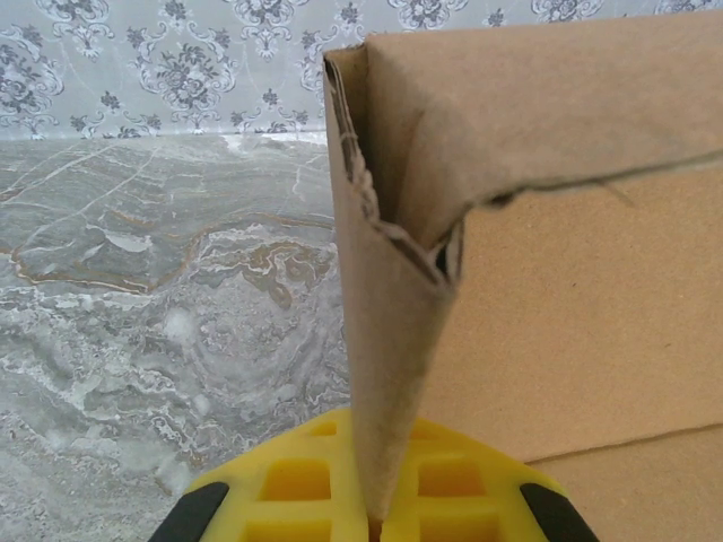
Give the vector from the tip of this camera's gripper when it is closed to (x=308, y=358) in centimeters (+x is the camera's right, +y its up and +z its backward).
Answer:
(-3.2, -1.1, -14.2)

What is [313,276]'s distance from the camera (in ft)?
0.879

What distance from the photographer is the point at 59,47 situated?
0.288 m

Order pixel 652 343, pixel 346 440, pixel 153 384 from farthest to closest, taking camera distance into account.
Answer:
pixel 153 384
pixel 652 343
pixel 346 440

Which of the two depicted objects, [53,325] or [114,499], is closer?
[114,499]

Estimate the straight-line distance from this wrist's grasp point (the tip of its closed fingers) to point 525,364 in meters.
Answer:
0.063

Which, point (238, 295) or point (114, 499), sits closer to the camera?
point (114, 499)

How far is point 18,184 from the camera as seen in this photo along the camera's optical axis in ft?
0.926

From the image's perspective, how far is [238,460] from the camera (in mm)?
69

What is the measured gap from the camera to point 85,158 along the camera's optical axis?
11.98 inches

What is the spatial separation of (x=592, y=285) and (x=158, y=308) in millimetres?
214

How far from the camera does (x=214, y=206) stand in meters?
0.292

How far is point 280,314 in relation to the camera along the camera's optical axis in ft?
0.816

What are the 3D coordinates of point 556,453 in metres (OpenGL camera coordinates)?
(0.075, -0.072, -0.173)

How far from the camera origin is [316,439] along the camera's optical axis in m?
0.075

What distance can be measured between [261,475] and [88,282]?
0.754 feet

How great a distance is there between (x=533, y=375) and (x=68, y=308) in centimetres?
23.3

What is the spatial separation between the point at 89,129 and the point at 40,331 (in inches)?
7.24

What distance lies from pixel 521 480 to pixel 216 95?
0.349 metres

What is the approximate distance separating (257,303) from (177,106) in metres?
0.187

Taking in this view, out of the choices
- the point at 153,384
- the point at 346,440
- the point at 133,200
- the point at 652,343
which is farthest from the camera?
the point at 133,200

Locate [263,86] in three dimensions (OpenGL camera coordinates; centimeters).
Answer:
(-8.0, 14.3, -34.1)

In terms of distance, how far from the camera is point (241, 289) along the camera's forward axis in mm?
256

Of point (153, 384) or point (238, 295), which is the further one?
point (238, 295)

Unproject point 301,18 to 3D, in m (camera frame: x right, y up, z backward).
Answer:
(-0.046, 0.177, -0.308)

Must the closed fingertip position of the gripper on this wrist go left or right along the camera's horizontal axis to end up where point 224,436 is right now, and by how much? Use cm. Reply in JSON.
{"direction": "left", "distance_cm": 6.8}

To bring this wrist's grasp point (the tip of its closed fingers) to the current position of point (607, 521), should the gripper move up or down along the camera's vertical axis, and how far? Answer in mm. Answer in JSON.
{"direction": "down", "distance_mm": 62}
